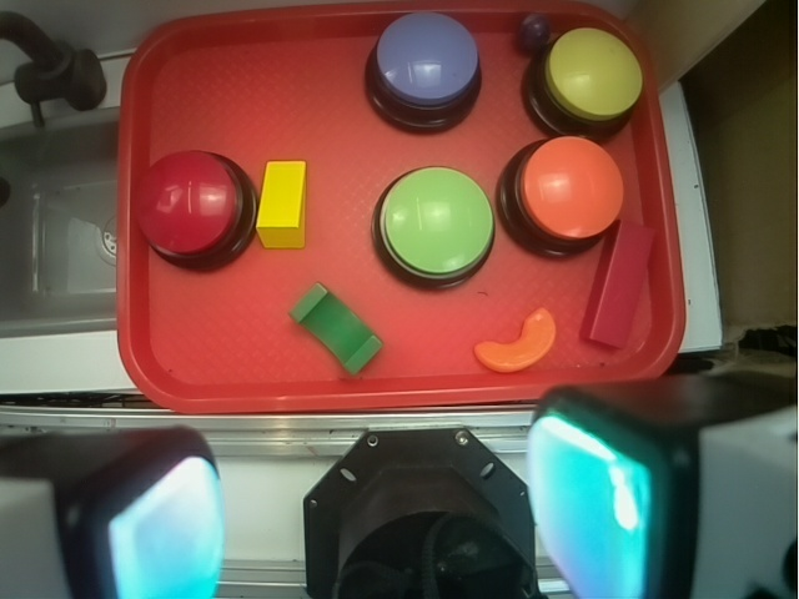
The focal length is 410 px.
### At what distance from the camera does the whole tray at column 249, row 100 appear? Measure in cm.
Roughly 30.3 cm.

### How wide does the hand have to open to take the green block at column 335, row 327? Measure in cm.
2.9 cm

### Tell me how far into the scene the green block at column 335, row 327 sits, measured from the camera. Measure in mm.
Maybe 273 mm.

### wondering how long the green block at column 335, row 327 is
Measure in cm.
That's around 6.1 cm.

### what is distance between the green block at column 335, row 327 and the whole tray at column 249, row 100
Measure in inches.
The distance is about 7.3 in.

